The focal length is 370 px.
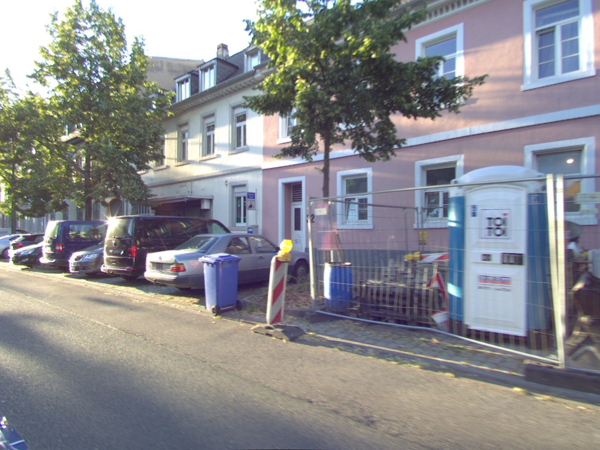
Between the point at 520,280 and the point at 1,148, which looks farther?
the point at 1,148

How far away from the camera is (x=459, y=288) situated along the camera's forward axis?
5.98 m

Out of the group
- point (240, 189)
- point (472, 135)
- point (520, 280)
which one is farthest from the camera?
point (240, 189)

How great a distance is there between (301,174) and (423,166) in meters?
4.86

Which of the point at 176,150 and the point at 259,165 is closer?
the point at 259,165

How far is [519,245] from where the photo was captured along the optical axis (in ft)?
16.2

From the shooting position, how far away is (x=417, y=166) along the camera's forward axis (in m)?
12.0

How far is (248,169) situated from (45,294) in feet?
31.9

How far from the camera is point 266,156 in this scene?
53.4 feet

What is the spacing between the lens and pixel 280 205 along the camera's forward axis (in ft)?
51.6

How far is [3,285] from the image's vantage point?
426 inches

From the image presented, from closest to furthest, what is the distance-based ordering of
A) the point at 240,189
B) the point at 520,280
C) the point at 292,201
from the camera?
the point at 520,280, the point at 292,201, the point at 240,189

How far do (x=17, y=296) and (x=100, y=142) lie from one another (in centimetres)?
985

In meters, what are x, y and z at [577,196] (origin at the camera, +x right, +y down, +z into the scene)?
(2.55, -0.25, 3.57)

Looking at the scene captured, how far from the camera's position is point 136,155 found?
63.1 feet

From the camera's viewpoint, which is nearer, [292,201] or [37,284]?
[37,284]

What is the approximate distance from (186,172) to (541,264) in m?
18.0

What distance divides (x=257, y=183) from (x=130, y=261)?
774cm

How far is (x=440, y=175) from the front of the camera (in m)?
14.0

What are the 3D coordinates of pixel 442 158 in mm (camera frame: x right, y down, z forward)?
(4309, -1960, 11545)

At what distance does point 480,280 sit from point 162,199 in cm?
1961

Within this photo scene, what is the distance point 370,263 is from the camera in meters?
13.0

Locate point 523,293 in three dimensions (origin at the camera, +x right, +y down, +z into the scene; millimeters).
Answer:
(2833, 843, 4892)
